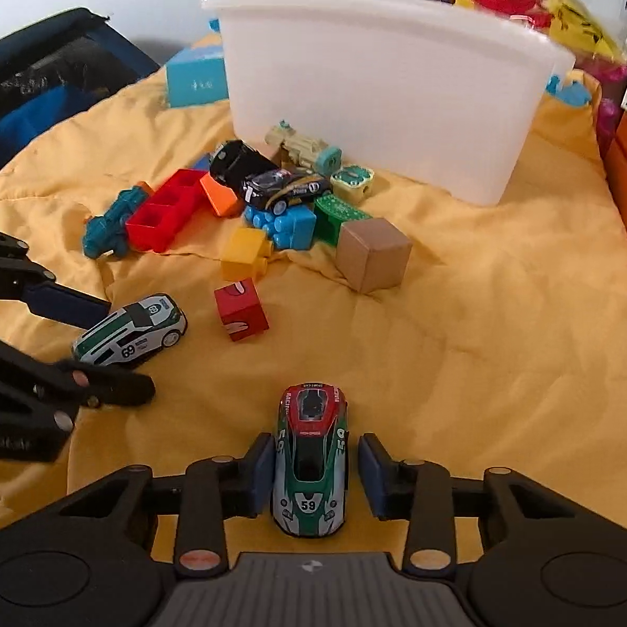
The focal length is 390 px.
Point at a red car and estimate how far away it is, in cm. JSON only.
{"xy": [310, 461], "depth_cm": 13.5}
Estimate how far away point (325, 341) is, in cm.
19.2
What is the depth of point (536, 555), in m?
0.052
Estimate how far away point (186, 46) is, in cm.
75.4
